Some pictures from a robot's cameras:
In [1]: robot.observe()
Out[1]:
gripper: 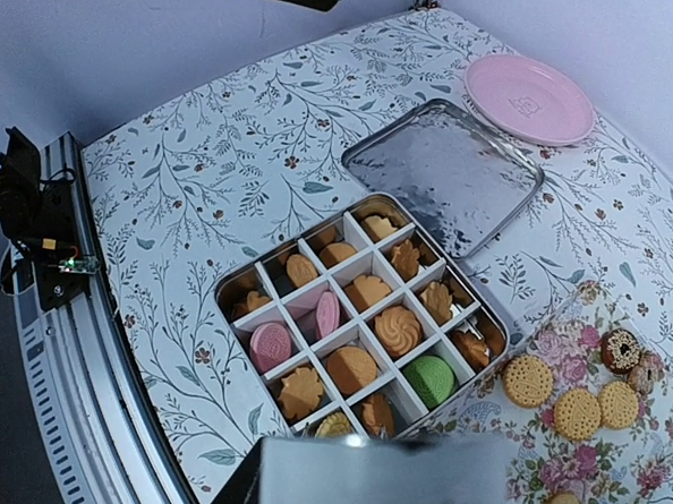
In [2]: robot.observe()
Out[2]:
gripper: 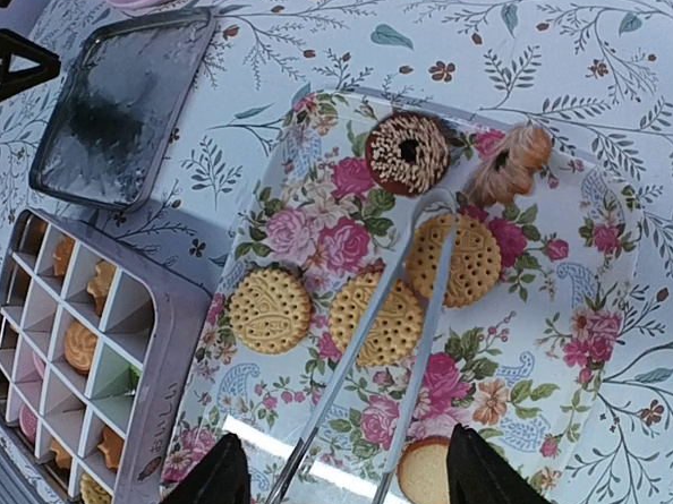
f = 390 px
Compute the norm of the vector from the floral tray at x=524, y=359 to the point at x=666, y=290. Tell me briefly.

Roughly 9.9 centimetres.

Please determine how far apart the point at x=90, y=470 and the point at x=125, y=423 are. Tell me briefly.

~4.8 centimetres

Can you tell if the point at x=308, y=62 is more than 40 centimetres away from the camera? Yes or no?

No.

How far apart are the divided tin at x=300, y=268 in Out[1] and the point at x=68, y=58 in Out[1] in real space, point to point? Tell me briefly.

About 48.4 centimetres apart.

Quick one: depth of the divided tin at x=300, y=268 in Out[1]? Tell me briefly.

Roughly 33.0 centimetres from the viewpoint.

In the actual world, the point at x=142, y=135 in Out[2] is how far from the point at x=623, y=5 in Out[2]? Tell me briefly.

Roughly 38.6 centimetres.

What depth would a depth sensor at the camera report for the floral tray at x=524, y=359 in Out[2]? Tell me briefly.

The camera is 17.8 centimetres from the floral tray at x=524, y=359 in Out[2].

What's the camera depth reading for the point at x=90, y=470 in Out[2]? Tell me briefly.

Somewhere near 18.1 centimetres.

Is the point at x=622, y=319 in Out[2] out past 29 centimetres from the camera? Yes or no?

No.

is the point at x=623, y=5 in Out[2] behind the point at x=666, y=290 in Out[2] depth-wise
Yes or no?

Yes.

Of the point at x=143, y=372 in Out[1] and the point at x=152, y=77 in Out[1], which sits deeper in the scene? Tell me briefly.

Looks like the point at x=152, y=77 in Out[1].

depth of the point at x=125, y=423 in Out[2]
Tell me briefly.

Looks like 18.8 centimetres.

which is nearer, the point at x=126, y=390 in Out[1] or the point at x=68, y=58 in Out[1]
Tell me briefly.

The point at x=126, y=390 in Out[1] is nearer the lens.

